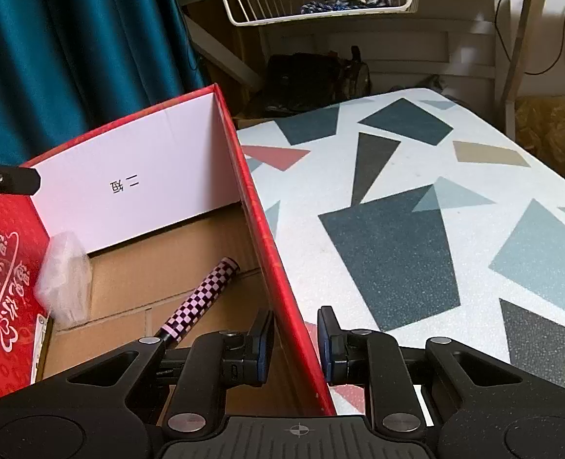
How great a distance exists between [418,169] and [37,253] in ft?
1.28

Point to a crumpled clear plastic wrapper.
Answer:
(63, 275)

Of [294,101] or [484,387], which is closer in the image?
[484,387]

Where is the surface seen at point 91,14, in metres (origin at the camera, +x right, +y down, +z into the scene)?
(-0.292, -0.324, 0.427)

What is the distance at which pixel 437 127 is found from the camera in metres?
0.43

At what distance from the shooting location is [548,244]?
0.805 feet

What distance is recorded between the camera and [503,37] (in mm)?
785

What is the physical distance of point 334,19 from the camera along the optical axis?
3.237ft

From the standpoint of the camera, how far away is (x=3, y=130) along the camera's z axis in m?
0.46

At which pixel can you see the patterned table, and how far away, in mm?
[434,231], 289 mm

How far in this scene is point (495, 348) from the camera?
0.20 metres

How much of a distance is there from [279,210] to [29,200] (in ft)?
0.83

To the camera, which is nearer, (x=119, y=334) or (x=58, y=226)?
(x=119, y=334)

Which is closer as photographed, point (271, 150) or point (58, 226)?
point (58, 226)

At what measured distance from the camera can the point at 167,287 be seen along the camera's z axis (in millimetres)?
295

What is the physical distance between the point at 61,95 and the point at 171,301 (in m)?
0.42

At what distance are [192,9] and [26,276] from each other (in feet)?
2.28

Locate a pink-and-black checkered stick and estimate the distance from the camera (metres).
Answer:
(202, 304), 0.261 metres

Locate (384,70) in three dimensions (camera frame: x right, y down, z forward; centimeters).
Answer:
(31.3, -49.4, 103.1)

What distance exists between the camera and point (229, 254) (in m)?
0.31
